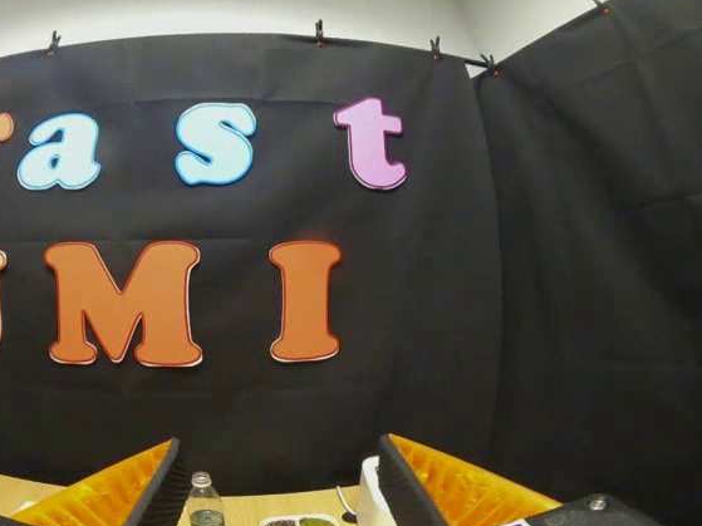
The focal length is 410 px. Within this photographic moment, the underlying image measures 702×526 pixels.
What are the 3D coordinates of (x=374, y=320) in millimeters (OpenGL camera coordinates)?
(57, -149, -910)

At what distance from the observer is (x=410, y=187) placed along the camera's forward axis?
0.99 m

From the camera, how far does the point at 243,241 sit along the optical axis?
815mm

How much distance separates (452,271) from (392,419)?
43.3 cm

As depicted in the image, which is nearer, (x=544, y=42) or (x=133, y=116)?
(x=133, y=116)

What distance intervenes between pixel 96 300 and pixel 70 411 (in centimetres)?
28.8

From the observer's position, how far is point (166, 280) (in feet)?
2.42

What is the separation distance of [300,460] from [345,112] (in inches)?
37.94

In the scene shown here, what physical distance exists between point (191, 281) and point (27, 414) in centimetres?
52.1

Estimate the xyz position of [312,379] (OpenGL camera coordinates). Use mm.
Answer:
(-79, -290, -845)

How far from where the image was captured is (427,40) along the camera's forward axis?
128.3 centimetres

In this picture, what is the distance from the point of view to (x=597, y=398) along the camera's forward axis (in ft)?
2.35

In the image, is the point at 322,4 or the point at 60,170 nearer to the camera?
the point at 60,170

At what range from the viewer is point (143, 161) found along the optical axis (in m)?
0.75

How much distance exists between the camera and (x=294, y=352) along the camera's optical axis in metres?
0.84

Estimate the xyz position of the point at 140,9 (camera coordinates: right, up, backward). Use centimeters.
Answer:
(-62.0, 94.5, -91.2)

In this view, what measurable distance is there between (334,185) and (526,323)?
0.61 m

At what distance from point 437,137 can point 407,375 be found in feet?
2.35

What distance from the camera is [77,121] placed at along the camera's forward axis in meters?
0.71

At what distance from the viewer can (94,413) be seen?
658 millimetres
